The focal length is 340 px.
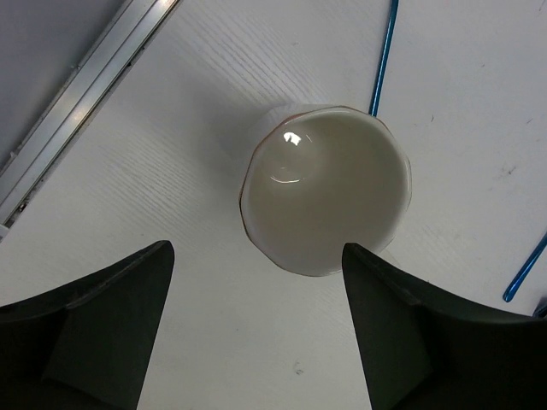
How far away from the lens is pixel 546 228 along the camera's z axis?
1.052 ft

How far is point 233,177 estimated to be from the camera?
0.862 feet

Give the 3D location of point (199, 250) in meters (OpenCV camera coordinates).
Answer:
(-0.059, 0.034, 0.280)

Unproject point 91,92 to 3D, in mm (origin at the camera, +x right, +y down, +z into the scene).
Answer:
(-126, -83, 233)

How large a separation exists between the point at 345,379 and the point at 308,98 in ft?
0.942

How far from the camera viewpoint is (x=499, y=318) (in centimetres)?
6.4

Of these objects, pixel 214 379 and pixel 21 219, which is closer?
pixel 21 219

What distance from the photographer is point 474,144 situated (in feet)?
0.921

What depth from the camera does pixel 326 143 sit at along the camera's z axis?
0.256m

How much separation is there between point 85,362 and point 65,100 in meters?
0.216

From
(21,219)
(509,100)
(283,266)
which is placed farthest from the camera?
(509,100)

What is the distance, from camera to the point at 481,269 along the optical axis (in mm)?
326

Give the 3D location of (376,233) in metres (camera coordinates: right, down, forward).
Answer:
(0.056, 0.012, 0.174)

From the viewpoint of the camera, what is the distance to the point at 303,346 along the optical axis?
329mm

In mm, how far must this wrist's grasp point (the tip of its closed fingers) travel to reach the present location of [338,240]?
55

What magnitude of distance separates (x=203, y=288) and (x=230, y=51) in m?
0.191

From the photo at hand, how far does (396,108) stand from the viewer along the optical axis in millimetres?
262

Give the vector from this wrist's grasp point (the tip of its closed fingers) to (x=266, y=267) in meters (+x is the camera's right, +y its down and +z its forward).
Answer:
(0.002, 0.033, 0.144)

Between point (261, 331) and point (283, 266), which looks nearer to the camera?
point (283, 266)

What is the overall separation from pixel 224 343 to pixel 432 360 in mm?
276

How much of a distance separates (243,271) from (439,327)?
23.6 cm

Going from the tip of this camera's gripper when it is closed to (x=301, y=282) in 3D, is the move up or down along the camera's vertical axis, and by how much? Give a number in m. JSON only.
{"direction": "down", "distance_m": 0.048}

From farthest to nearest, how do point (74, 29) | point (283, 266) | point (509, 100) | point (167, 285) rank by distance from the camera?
1. point (509, 100)
2. point (74, 29)
3. point (283, 266)
4. point (167, 285)

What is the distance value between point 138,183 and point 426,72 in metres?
0.237

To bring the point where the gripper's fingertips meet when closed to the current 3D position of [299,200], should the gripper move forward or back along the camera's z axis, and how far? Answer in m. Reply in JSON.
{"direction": "forward", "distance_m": 0.100}

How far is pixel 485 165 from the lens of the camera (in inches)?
11.37

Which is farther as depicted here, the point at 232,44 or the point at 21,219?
the point at 21,219
